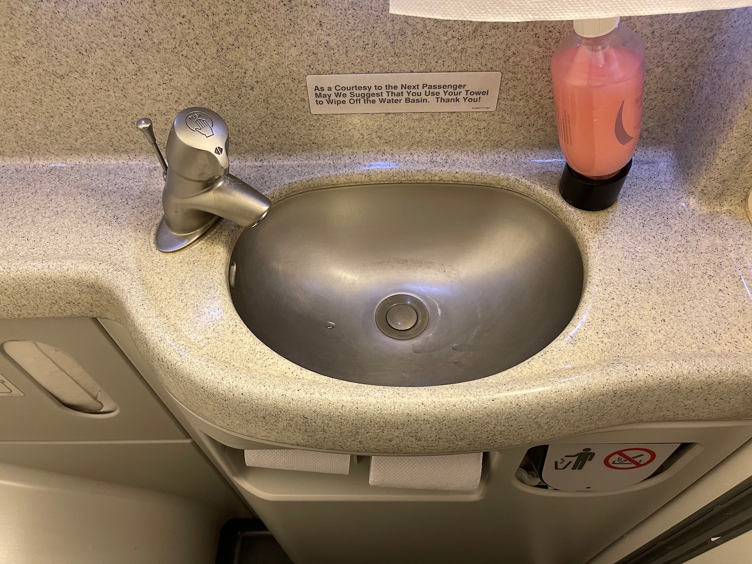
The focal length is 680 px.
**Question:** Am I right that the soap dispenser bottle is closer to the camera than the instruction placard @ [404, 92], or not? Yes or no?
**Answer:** yes

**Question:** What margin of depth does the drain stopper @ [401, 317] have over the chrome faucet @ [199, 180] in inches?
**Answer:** 4.3

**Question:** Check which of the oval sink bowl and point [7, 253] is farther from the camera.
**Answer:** oval sink bowl

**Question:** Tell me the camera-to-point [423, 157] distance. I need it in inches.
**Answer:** 24.4

